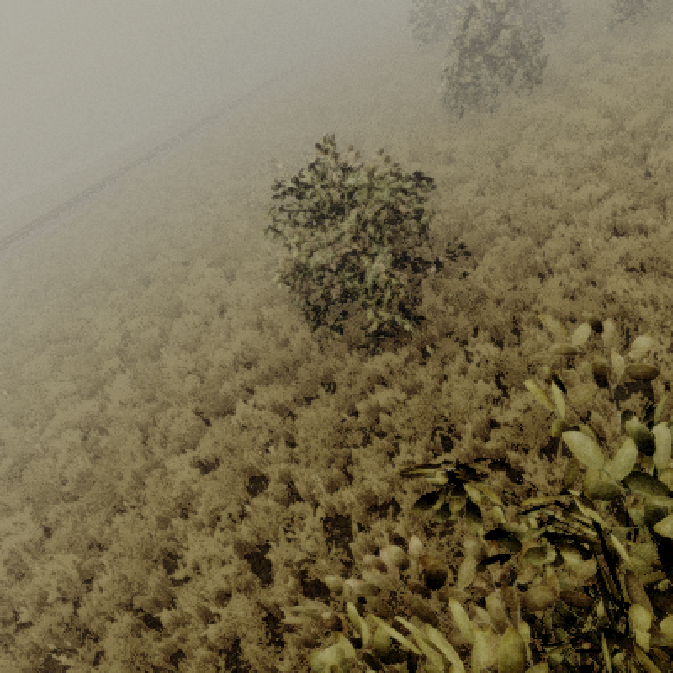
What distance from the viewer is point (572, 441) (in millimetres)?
1641

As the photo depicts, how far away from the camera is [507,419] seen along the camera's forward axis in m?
5.58

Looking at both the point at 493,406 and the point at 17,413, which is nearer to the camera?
the point at 493,406

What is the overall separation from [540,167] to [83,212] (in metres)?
25.5

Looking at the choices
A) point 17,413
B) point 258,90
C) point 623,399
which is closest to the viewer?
point 623,399

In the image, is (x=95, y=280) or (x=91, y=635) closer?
(x=91, y=635)

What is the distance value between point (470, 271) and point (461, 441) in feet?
10.8

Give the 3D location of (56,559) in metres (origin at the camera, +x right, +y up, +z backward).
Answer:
(-3.28, -2.59, -6.95)

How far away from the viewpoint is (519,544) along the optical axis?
209 centimetres

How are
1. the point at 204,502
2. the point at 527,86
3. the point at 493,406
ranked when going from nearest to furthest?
the point at 493,406
the point at 204,502
the point at 527,86

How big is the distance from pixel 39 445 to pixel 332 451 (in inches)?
233

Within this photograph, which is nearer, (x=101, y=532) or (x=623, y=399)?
(x=623, y=399)

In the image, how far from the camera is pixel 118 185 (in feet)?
105

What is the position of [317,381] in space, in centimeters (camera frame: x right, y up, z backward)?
(-26, -63, -825)

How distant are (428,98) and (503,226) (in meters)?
11.7

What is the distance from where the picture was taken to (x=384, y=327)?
23.8 ft

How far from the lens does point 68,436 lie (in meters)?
9.55

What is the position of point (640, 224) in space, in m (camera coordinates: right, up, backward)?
(4.81, 1.78, -8.03)

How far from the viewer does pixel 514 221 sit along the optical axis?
9.13m

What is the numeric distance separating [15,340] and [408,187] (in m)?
12.3

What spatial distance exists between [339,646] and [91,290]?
15609 mm
